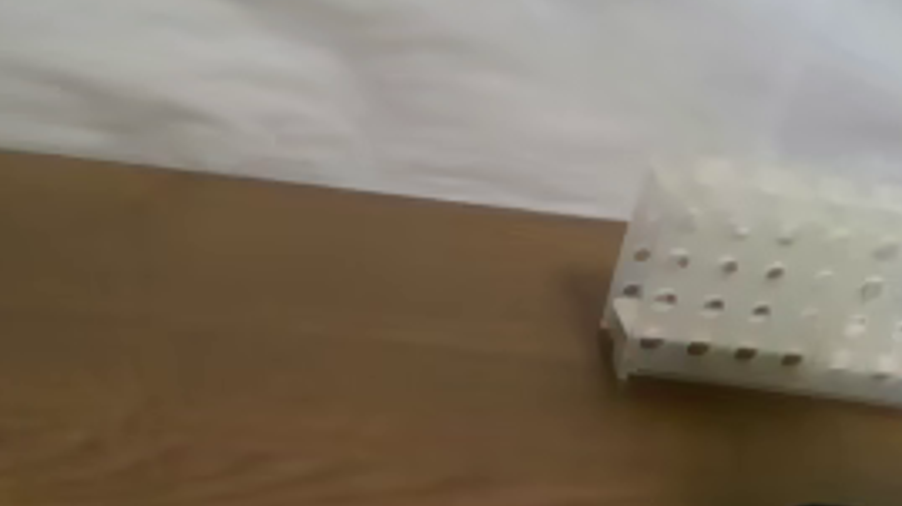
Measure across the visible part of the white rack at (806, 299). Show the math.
True span ≈ 10.2 cm
Edge pixels: (800, 394), (826, 171)
Apparent span = √((826 − 800)² + (394 − 171)²) = 225 px
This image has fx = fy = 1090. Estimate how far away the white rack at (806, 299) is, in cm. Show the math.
Distance = focal length × true span ÷ apparent span = 1090 × 10.2 ÷ 225 = 49.4 cm
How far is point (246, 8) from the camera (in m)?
0.585
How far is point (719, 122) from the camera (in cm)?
62.6
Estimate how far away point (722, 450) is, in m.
0.458
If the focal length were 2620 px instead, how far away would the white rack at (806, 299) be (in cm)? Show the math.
Distance = focal length × true span ÷ apparent span = 2620 × 10.2 ÷ 225 = 118.8 cm
